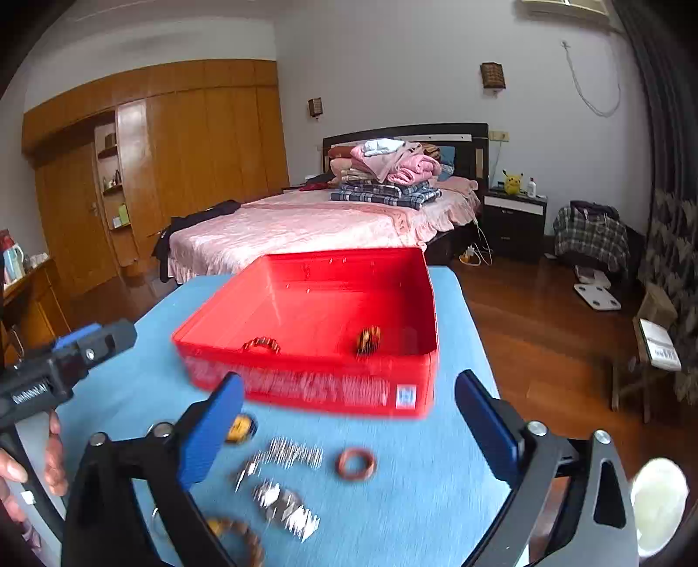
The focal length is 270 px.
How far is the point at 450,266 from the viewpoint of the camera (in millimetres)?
1701

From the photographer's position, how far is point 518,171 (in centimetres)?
170.8

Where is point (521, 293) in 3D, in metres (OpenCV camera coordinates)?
(0.995, -0.023, 1.316)

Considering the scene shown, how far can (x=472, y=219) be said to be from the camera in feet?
5.79

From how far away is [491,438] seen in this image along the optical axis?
0.07 m

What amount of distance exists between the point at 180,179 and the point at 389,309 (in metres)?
3.28

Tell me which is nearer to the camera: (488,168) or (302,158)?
(488,168)

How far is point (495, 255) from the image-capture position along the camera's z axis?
5.905 feet

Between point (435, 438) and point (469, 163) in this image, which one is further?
point (469, 163)

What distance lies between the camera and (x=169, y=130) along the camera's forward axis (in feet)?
7.03

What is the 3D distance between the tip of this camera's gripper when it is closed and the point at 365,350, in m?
0.14

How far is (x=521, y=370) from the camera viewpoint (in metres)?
0.84

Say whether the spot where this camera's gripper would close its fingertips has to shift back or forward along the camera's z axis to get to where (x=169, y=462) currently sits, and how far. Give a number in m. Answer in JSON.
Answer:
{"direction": "back", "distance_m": 0.081}

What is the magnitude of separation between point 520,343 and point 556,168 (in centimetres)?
159.4

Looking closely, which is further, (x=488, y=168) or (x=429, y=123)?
(x=429, y=123)

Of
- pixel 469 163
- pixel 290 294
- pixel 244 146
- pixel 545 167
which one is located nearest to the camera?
pixel 290 294

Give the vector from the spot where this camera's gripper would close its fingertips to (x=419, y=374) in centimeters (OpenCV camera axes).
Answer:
(4.7, 1.7, 4.7)

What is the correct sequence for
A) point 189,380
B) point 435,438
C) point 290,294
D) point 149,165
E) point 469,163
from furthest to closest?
point 149,165, point 469,163, point 290,294, point 189,380, point 435,438

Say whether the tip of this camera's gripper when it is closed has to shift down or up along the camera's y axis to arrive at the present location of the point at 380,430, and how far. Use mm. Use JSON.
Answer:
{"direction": "down", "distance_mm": 72}

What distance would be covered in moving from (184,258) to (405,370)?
1.46 meters

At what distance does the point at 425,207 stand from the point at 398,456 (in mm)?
1372

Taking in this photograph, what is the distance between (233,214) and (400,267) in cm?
168.0

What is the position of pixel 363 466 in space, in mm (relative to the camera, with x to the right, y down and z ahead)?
(11, 125, 169)

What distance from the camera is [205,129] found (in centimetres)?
247.9

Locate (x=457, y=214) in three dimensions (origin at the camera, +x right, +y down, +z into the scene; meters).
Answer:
(0.730, -0.554, 1.638)

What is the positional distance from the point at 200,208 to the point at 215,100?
1470 millimetres

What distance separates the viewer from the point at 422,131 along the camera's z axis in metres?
2.06
